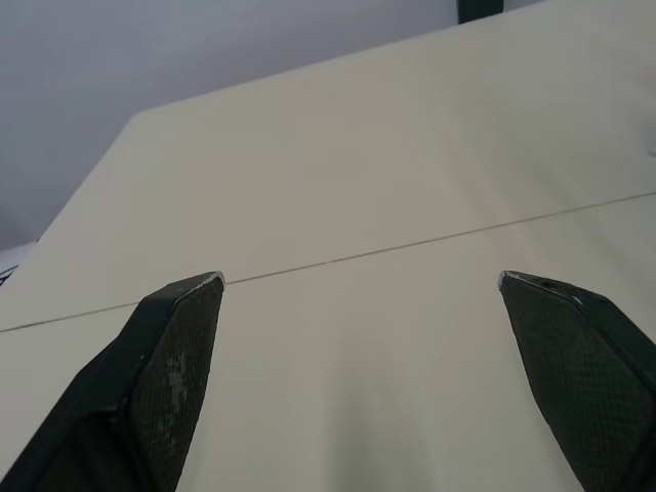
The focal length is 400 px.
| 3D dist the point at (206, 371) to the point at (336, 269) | 16 cm. |
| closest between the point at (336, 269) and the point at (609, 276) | The point at (609, 276). |
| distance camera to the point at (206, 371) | 8 cm. |
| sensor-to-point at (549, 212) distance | 24 cm. |
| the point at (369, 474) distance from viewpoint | 15 cm. |
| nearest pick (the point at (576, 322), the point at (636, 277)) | The point at (576, 322). |
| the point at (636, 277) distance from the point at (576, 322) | 15 cm. |
